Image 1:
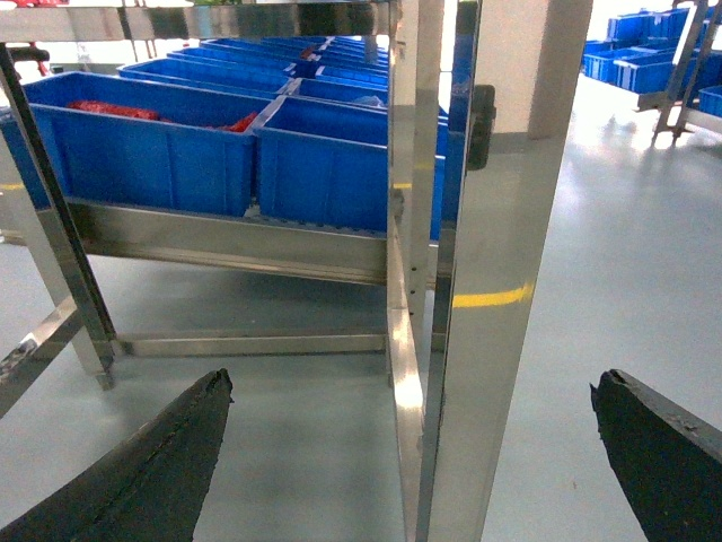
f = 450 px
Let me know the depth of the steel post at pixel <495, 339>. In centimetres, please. 20.6 centimetres
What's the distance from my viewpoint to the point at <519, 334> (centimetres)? 20.6 centimetres
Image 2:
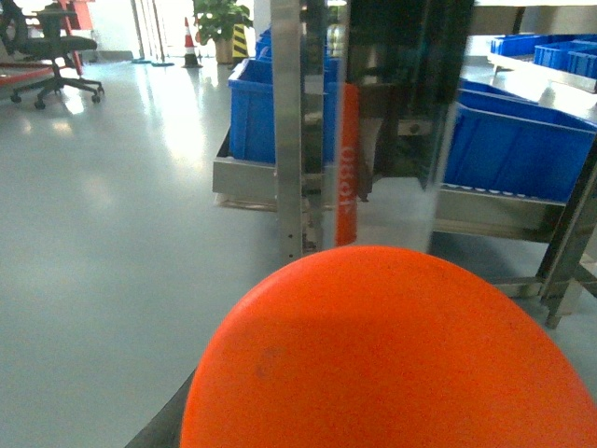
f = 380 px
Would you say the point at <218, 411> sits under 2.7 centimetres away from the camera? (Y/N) N
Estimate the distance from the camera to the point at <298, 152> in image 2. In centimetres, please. 68.3 centimetres
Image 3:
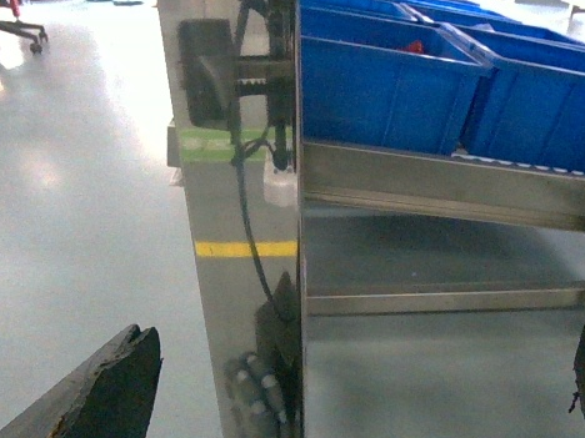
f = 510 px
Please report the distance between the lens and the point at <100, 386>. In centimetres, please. 7.9 centimetres
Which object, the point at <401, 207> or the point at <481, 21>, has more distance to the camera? the point at <481, 21>
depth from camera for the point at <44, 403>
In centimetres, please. 7.6 centimetres
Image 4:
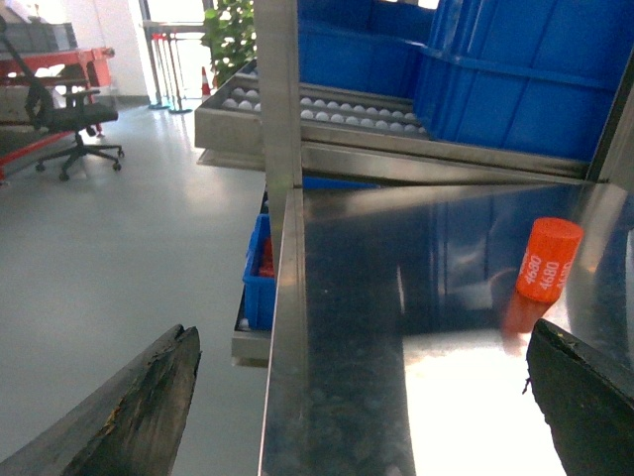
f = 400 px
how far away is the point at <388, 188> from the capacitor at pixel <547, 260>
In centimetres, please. 35.5 centimetres
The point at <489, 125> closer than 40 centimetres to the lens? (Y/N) N
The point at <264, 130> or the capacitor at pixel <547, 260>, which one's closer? the capacitor at pixel <547, 260>
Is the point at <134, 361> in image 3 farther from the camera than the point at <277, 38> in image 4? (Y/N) N
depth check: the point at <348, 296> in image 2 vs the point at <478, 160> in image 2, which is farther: the point at <478, 160> in image 2
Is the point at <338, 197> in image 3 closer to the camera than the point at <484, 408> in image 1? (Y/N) N
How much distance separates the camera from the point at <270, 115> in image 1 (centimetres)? 89.2 centimetres
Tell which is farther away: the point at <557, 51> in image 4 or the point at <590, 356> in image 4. the point at <557, 51> in image 4
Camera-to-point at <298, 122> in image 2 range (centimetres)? 65.8 centimetres
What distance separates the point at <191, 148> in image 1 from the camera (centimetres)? 81.2 centimetres
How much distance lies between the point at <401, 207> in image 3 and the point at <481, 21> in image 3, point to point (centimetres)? 91.9 centimetres
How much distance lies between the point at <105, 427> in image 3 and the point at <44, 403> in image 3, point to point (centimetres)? 1.0 centimetres
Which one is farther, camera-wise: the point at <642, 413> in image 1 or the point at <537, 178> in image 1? the point at <537, 178> in image 1
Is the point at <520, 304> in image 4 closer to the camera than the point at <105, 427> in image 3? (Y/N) N
